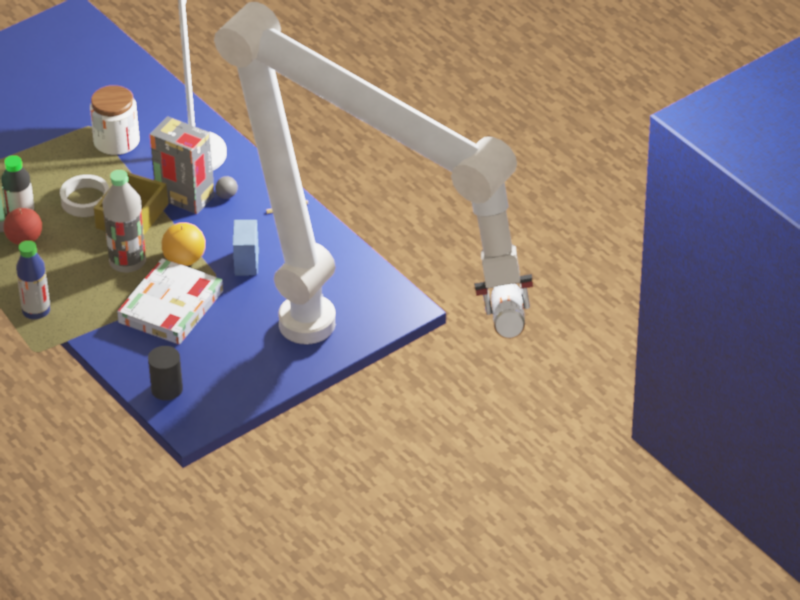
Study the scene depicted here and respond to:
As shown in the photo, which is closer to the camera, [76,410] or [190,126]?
[190,126]

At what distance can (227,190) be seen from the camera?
5456 mm

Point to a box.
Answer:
(183, 163)

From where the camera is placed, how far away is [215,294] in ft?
17.303

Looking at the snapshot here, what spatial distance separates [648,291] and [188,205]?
39.59 inches

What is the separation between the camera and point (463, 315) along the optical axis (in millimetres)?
6478

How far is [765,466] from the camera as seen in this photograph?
228.28 inches

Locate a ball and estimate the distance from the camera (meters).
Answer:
(226, 187), 5.455 meters

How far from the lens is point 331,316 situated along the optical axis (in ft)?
17.054

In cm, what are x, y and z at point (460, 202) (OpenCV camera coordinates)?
(14.1, -22.7, 675.4)

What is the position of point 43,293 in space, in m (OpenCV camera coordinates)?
(-0.642, -0.012, 5.221)

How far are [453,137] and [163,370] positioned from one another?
686 millimetres

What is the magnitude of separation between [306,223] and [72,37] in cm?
101.4

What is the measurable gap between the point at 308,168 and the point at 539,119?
577 millimetres

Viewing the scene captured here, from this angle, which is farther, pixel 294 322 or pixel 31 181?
pixel 31 181

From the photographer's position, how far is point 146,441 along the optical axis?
6.209 m

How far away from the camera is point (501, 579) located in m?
5.913

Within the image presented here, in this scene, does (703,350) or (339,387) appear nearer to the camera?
(703,350)

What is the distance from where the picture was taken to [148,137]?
561.9cm
